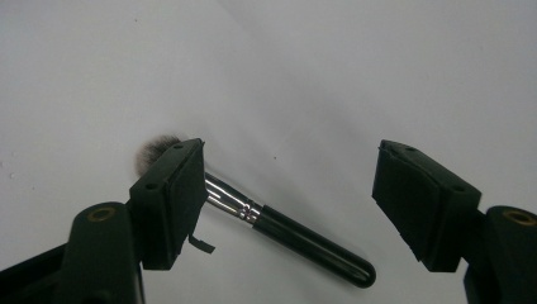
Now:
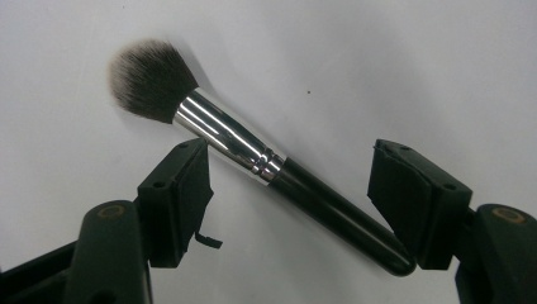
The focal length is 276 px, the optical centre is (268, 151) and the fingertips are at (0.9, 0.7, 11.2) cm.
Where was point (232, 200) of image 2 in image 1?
[226, 245]
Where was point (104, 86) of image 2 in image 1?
[132, 169]
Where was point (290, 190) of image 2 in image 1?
[269, 227]
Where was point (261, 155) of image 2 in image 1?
[245, 204]
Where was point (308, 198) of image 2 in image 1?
[283, 232]
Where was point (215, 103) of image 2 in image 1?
[210, 173]
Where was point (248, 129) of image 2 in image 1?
[234, 188]
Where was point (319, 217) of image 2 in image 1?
[294, 246]
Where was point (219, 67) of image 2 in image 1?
[210, 148]
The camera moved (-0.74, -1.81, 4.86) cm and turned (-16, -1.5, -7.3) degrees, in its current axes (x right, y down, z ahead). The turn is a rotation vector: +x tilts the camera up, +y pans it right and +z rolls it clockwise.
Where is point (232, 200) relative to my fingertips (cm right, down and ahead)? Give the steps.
Match in image 1: (226, 245)
Lens distortion: small
Corrected for the turn = (226, 245) rotated by (16, 1.5, 7.3) degrees = (229, 159)
Shift in y = 159 - 200 = -41 px
Pixels from centre = 159 - 151 = 8 px
Depth = (focal length · move down - pixels from centre · move ahead) / shift = (276 · (-1.81) - 8 · 4.86) / (-41) = (-499.56 - 38.88) / (-41) = -538.44 / (-41) = 13.1 cm
Right of the camera = (x - centre x) · depth / focal length = (232 - 268) · 13.1 / 276 = -1.7 cm
Down from the camera = (y - centre y) · depth / focal length = (200 - 151) · 13.1 / 276 = 2.3 cm
Offset = (right, down, depth) - fingertips = (-1.7, 2.3, 13.1) - (0.9, 0.7, 11.2) = (-2.6, 1.6, 1.9) cm
Would the fingertips close on that exact spot? no
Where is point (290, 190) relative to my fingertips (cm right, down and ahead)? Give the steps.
Match in image 1: (269, 227)
Lens distortion: small
Corrected for the turn = (269, 227) rotated by (16, 1.5, 7.3) degrees = (272, 148)
Shift in y = 148 - 190 = -42 px
Pixels from centre = 148 - 151 = -3 px
Depth = (focal length · move down - pixels from centre · move ahead) / shift = (276 · (-1.81) - (-3) · 4.86) / (-42) = (-499.56 - (-14.58)) / (-42) = -484.98 / (-42) = 11.5 cm
Right of the camera = (x - centre x) · depth / focal length = (290 - 268) · 11.5 / 276 = 0.9 cm
Down from the camera = (y - centre y) · depth / focal length = (190 - 151) · 11.5 / 276 = 1.6 cm
Offset = (right, down, depth) - fingertips = (0.9, 1.6, 11.5) - (0.9, 0.7, 11.2) = (0.0, 0.9, 0.3) cm
Would the fingertips close on that exact spot? yes
